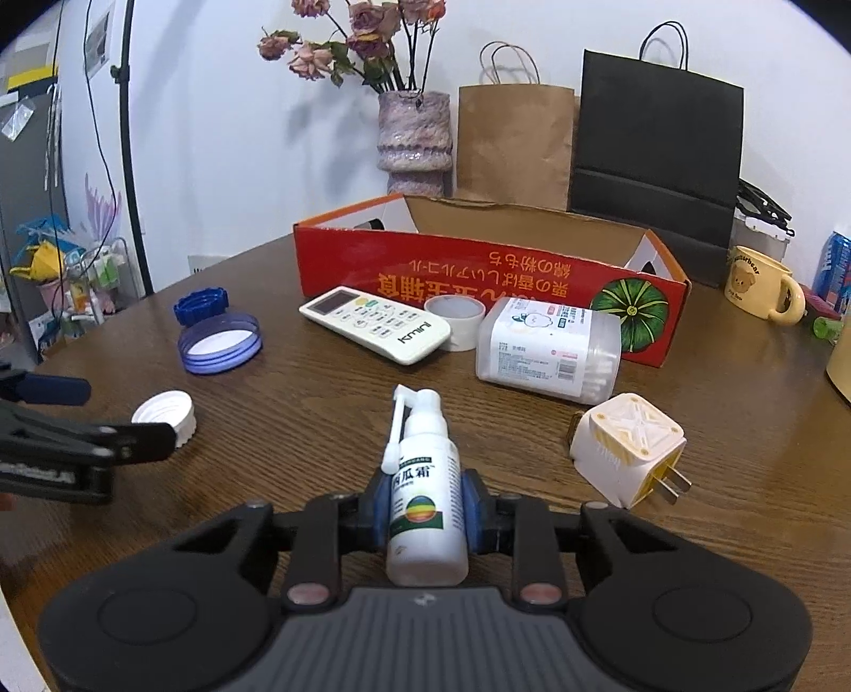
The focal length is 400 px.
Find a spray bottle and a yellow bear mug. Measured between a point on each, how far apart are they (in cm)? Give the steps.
Spray bottle: pixel (426, 546), depth ≈ 10.6 cm
Yellow bear mug: pixel (760, 287), depth ≈ 36.7 cm
Offset across the image ≈ 47.0 cm
Depth offset = 36.7 - 10.6 = 26.1 cm
Distance = √(offset across the image² + depth offset²) = √(47.0² + 26.1²) = 53.8 cm
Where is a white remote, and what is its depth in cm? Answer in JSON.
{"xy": [403, 332], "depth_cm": 25.1}
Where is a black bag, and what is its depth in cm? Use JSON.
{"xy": [657, 147], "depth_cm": 41.3}
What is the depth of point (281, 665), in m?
0.039
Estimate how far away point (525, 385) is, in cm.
22.7
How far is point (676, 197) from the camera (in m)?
0.436
